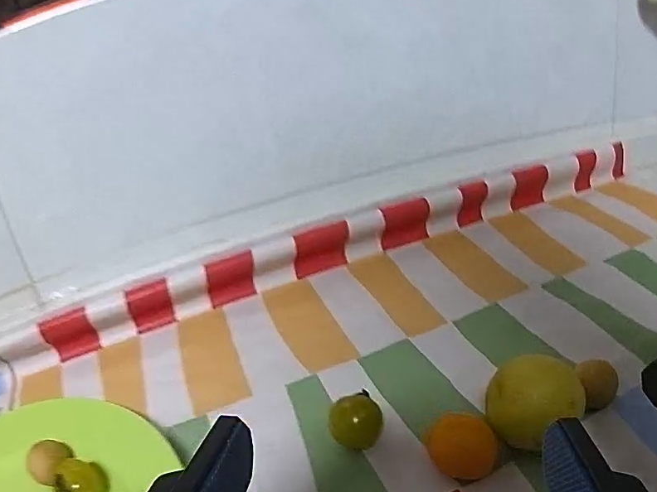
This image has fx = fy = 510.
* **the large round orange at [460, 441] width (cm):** 3.4
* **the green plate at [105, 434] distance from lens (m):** 0.252
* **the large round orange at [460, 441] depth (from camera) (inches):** 8.9
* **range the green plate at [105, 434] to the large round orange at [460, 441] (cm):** 19.9
